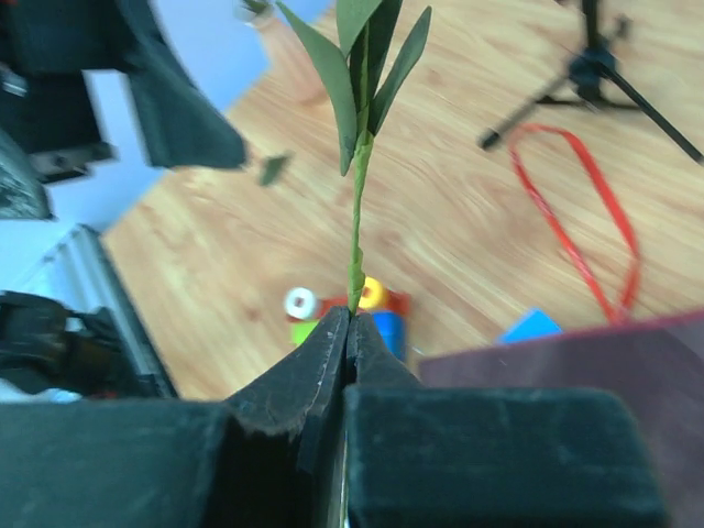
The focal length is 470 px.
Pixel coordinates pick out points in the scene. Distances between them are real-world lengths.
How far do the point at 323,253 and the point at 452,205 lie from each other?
0.147 metres

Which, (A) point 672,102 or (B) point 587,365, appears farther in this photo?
(A) point 672,102

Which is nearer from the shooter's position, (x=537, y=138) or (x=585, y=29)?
(x=585, y=29)

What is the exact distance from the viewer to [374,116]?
12.0cm

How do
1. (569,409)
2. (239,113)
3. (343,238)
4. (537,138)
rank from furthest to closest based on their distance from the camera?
(239,113) > (343,238) > (537,138) > (569,409)

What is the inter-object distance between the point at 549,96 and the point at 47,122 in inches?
15.37

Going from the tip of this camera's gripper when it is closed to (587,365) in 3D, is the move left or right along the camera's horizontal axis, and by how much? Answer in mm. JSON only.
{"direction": "right", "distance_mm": 166}

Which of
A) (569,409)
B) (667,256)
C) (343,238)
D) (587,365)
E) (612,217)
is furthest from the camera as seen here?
(343,238)

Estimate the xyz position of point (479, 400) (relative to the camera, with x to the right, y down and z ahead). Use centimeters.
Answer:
(0.9, 1.0, 3.4)

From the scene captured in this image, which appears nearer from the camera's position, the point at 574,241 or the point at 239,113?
the point at 574,241

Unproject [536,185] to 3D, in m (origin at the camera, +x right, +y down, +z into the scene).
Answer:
(0.173, -0.074, 0.435)

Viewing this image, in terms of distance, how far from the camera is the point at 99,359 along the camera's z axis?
1.755 feet

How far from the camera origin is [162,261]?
63.9 centimetres

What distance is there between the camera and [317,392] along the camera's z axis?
8.2 cm

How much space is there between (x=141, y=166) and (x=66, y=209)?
131mm

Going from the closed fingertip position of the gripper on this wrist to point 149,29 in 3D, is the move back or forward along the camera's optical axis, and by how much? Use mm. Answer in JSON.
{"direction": "forward", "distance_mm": 84}

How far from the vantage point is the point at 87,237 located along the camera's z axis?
2.466 feet

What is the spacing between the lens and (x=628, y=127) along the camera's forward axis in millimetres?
418

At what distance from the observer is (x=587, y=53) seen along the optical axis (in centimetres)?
38.1

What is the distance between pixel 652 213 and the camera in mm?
374

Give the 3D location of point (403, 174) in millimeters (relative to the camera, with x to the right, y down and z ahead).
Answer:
(57, -98, 517)

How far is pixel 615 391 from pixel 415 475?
342mm

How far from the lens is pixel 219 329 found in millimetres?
533

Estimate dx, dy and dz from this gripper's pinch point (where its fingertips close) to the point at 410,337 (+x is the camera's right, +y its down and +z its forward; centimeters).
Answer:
(5.4, 4.8, 27.3)

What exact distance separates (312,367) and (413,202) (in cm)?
41.2

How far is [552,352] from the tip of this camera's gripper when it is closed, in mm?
237

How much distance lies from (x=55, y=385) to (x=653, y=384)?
548 millimetres
